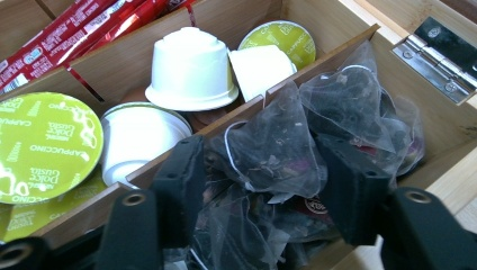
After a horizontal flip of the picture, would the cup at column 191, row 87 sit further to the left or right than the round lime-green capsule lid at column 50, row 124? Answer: left
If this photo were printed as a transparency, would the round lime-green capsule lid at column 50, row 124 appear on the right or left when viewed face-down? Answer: right
